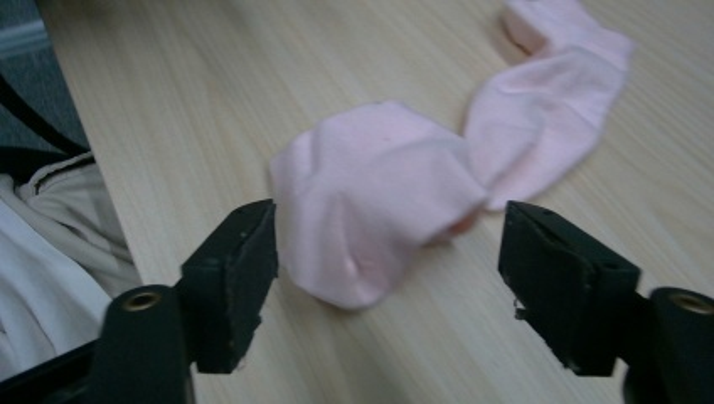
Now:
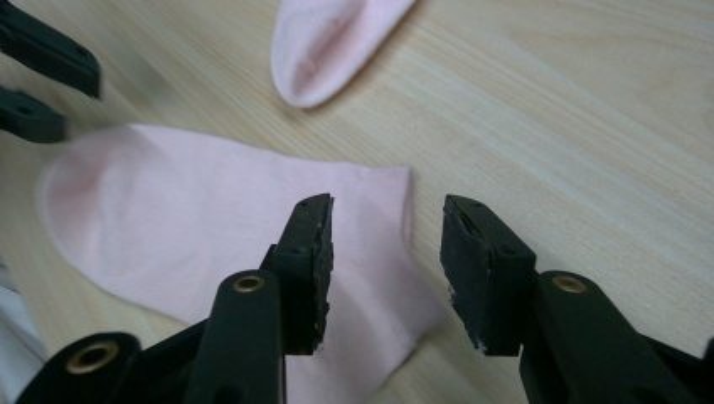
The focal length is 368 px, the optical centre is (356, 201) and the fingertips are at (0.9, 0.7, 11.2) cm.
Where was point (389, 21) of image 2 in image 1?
[567, 161]
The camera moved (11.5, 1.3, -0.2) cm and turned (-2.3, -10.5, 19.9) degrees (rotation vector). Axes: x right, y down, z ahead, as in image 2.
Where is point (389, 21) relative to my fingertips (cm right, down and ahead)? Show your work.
In image 1: (567, 161)
Lens distortion: small
With the camera's turn undone = (567, 161) rotated by (2.3, 10.5, -19.9) degrees = (635, 48)
Shift in x = 635 − 389 = 246 px
Pixels from centre = 635 − 356 = 279 px
Depth = (focal length × move right − pixels from centre × move ahead) ÷ shift = (368 × 11.5 − 279 × (-0.2)) ÷ 246 = (4232 − (-55.8)) ÷ 246 = 4287.8 ÷ 246 = 17.4 cm
Right of the camera = (x − centre x) × depth ÷ focal length = (389 − 356) × 17.4 ÷ 368 = 1.6 cm
Down from the camera = (y − centre y) × depth ÷ focal length = (21 − 201) × 17.4 ÷ 368 = -8.5 cm
From the fingertips = (right, down, depth) − fingertips = (1.6, -8.5, 17.4) − (0.9, 0.7, 11.2) = (0.7, -9.2, 6.2) cm
If I closed now, would that point be between the fingertips? no
